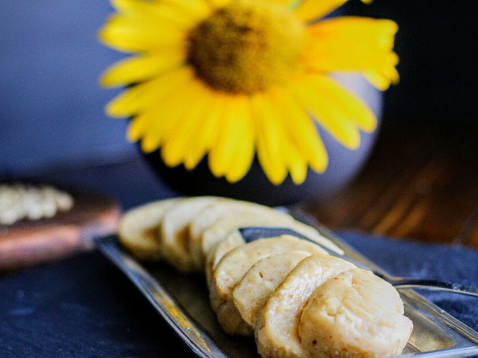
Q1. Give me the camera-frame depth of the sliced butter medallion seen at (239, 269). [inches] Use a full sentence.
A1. The range from the camera to the sliced butter medallion seen at (239, 269) is 15.4 in.

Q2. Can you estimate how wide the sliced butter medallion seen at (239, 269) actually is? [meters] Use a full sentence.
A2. Measured across, the sliced butter medallion seen at (239, 269) comes to 0.037 m.

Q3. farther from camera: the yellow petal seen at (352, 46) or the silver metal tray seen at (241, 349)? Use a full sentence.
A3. Of the yellow petal seen at (352, 46) and the silver metal tray seen at (241, 349), the one with the larger depth is the yellow petal.

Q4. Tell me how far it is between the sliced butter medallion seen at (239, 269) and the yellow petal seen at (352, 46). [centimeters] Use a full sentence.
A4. The estimated distance from the yellow petal seen at (352, 46) to the sliced butter medallion seen at (239, 269) is 14.7 cm.

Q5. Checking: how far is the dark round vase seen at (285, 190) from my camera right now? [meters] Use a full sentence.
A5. The dark round vase seen at (285, 190) lies at roughly 0.521 m from the camera.

